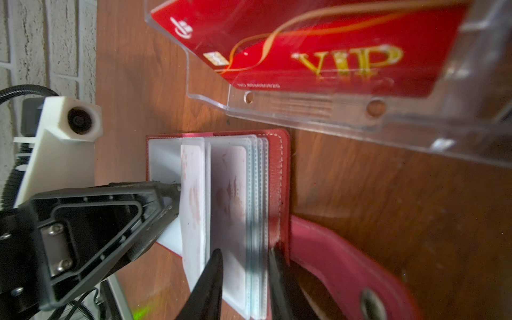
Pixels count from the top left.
Estimate the sideways and vertical offset of the red VIP card @ (329, 46) from the gripper's line of sight.
It needs 1.0 inches right and 3.6 inches up.

